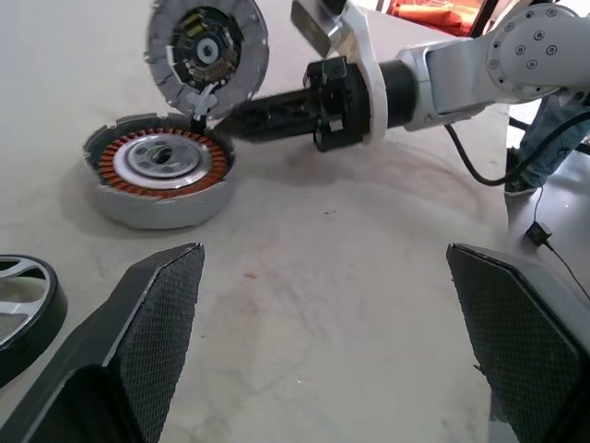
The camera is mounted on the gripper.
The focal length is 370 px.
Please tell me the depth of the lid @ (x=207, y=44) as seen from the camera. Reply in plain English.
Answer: From where the picture was taken, the lid @ (x=207, y=44) is about 207 mm away.
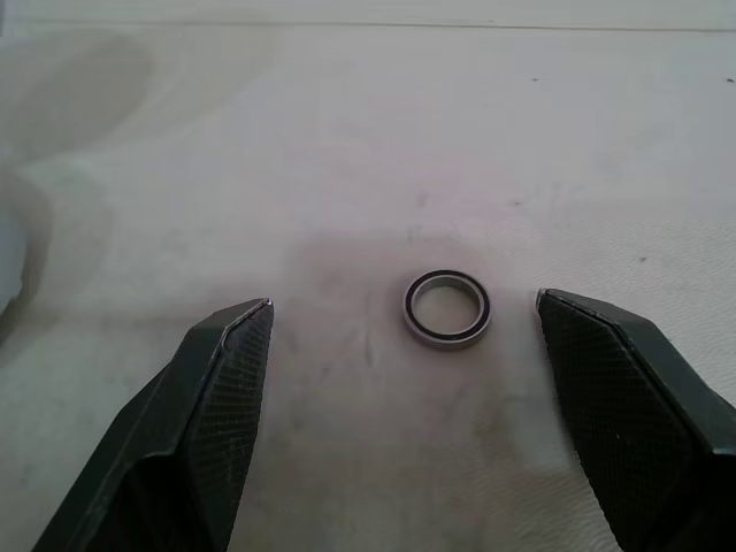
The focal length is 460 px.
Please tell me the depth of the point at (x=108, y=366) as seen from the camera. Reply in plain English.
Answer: From where the picture was taken, the point at (x=108, y=366) is about 102 mm away.
